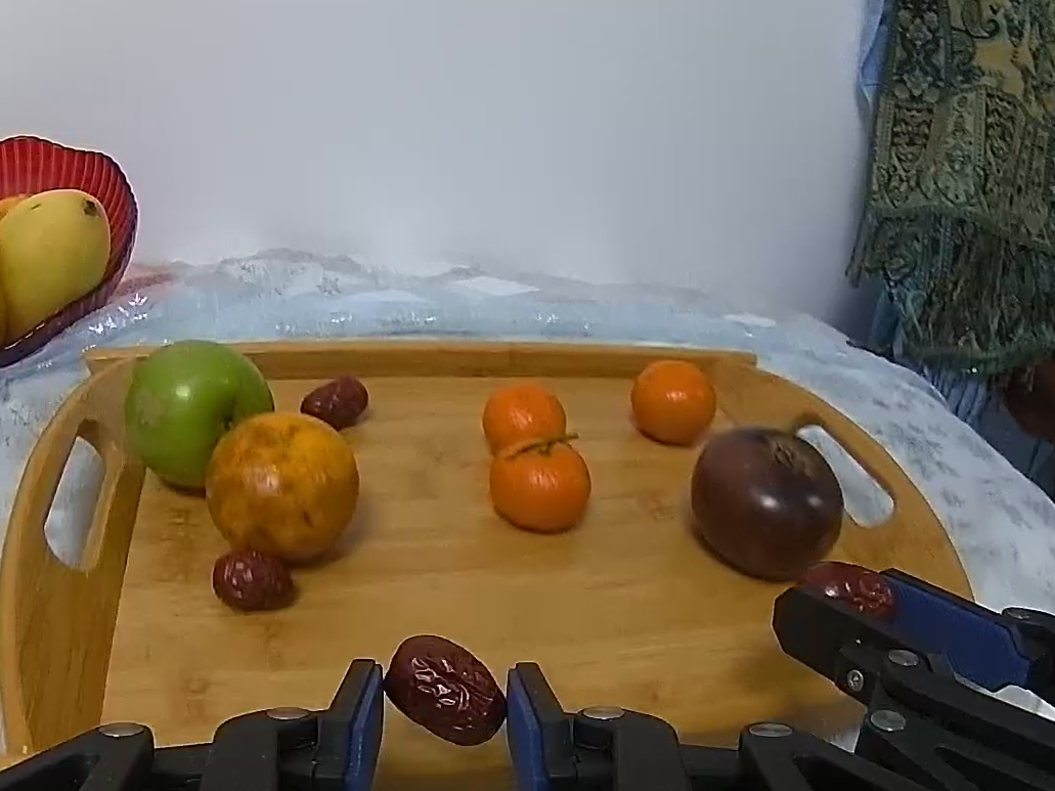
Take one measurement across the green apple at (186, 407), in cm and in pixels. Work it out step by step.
Physical span: about 5.5 cm
Endpoints: (141, 459), (236, 351)
Apparent span = sqrt((236 - 141)^2 + (459 - 351)^2) = 144 px
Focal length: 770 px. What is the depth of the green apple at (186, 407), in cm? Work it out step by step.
Depth = focal length * physical span / apparent span = 770 * 5.5 / 144 = 29.4 cm
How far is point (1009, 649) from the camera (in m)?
0.152
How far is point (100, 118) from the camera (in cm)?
56.4
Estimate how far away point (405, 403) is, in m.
0.370
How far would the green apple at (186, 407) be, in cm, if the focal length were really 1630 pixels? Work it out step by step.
Depth = focal length * physical span / apparent span = 1630 * 5.5 / 144 = 62.3 cm
